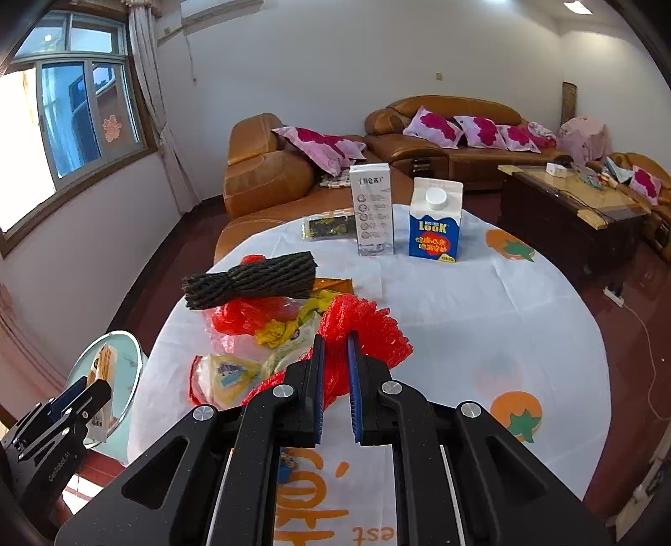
- What's the camera's distance to the point at [427, 385] in cm?
- approx. 21.3 cm
- Distance from camera: which is greater, the point at [415, 408] or the point at [466, 198]?
- the point at [466, 198]
- The point at [452, 325] vs the point at [161, 288]: is the first one nearer the camera?
- yes
- Seen from the camera, which is farther off, the point at [141, 439] or the point at [443, 106]?
- the point at [443, 106]
- Please compute the straight-line distance between the point at [161, 288] and the point at [443, 106]. (Unit: cm)
- approx. 299.1 cm
